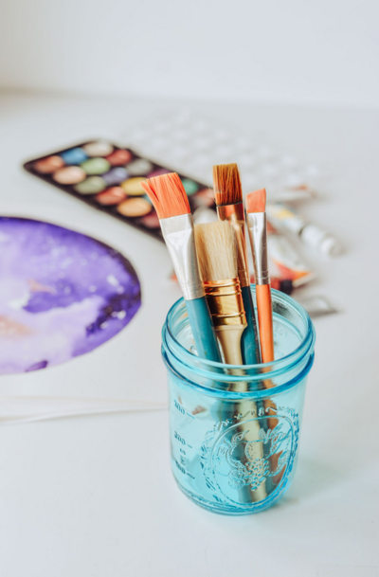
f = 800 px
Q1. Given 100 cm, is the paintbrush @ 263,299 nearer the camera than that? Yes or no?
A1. yes

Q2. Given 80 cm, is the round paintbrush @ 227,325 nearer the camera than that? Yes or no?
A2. yes

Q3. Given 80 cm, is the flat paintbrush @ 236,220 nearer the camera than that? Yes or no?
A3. yes

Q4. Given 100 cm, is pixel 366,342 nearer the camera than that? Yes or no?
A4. yes

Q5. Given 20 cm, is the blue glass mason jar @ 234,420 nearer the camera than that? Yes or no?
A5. no

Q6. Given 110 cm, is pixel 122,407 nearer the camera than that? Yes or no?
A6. yes

